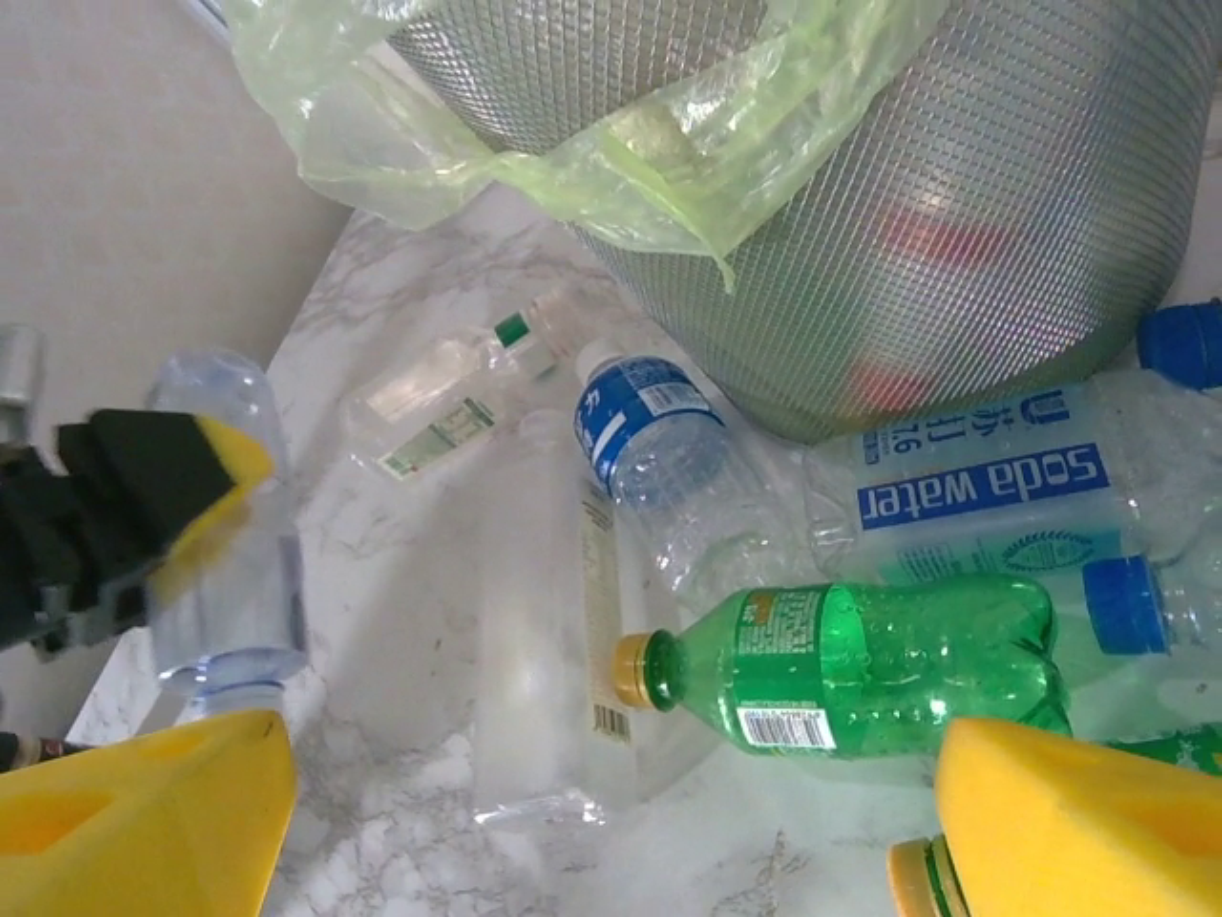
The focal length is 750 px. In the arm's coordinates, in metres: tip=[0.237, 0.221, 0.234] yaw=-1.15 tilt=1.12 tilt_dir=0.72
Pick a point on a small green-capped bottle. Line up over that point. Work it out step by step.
Small green-capped bottle: pixel (451, 392)
Spot straight below the gripper: (935, 886)
Error right in the image ≈ -0.216 m
Error up in the image ≈ 0.272 m
Image right, in the arm's axes = (cos(yaw), sin(yaw)) = (cos(-1.15), sin(-1.15)) = (0.408, -0.913)
Image up, in the arm's axes = (-sin(yaw), cos(yaw)) = (0.913, 0.408)
Move = error right × image right + error up × image up = -0.216 × (0.408, -0.913) + 0.272 × (0.913, 0.408) = (0.160, 0.308) m
Goal = tip + move = (0.237, 0.221) + (0.160, 0.308) = (0.397, 0.529) m
Length of the move = √(0.160² + 0.308²) = 0.347 m
Lined up already (within 0.02 m)? 0.347 ≥ 0.02, so no
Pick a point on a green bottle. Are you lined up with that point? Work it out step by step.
Green bottle: pixel (860, 658)
Spot straight below the gripper: (935, 886)
Error right in the image ≈ -0.006 m
Error up in the image ≈ 0.064 m
Image right, in the arm's axes = (cos(yaw), sin(yaw)) = (cos(-1.15), sin(-1.15)) = (0.408, -0.913)
Image up, in the arm's axes = (-sin(yaw), cos(yaw)) = (0.913, 0.408)
Move = error right × image right + error up × image up = -0.006 × (0.408, -0.913) + 0.064 × (0.913, 0.408) = (0.056, 0.032) m
Goal = tip + move = (0.237, 0.221) + (0.056, 0.032) = (0.293, 0.253) m
Length of the move = √(0.056² + 0.032²) = 0.064 m
Lined up (within 0.02 m)? 0.064 ≥ 0.02, so no
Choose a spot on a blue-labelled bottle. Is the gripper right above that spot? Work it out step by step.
Blue-labelled bottle: pixel (661, 432)
Spot straight below the gripper: (935, 886)
Error right in the image ≈ -0.070 m
Error up in the image ≈ 0.177 m
Image right, in the arm's axes = (cos(yaw), sin(yaw)) = (cos(-1.15), sin(-1.15)) = (0.408, -0.913)
Image up, in the arm's axes = (-sin(yaw), cos(yaw)) = (0.913, 0.408)
Move = error right × image right + error up × image up = -0.070 × (0.408, -0.913) + 0.177 × (0.913, 0.408) = (0.133, 0.136) m
Goal = tip + move = (0.237, 0.221) + (0.133, 0.136) = (0.370, 0.357) m
Length of the move = √(0.133² + 0.136²) = 0.190 m
Lined up (within 0.02 m)? 0.190 ≥ 0.02, so no
